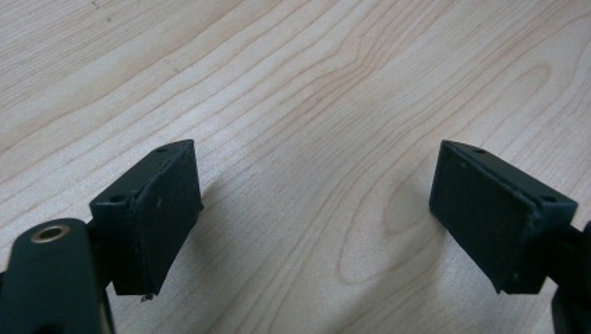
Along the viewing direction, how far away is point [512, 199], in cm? 6.1 centimeters
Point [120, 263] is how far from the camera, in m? 0.064 meters
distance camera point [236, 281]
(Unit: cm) 9.3 centimeters
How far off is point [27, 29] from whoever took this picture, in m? 0.134 meters
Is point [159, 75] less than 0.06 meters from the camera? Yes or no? no
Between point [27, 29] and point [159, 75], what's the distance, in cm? 6.8 centimeters
